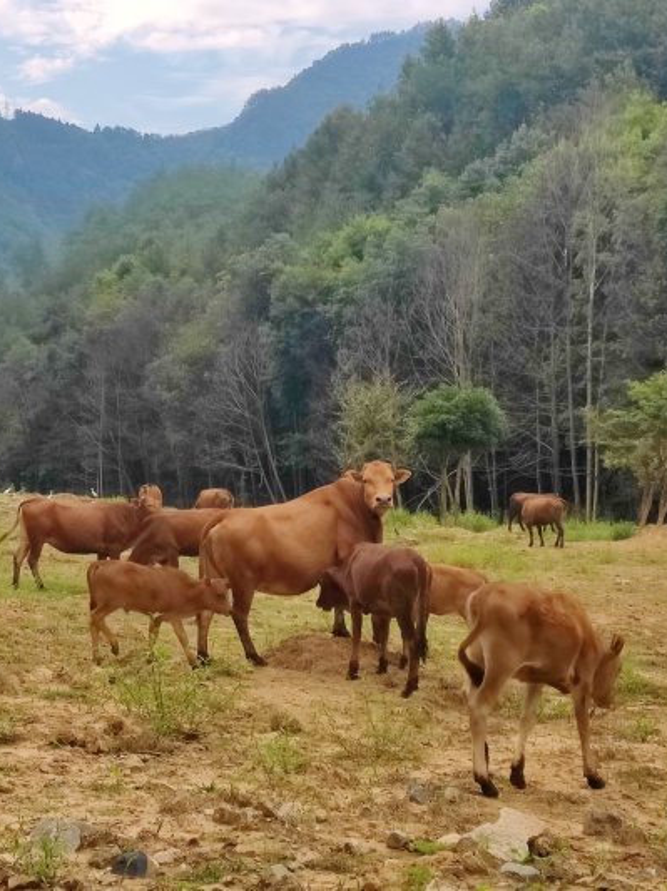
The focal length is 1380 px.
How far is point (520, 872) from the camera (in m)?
6.51
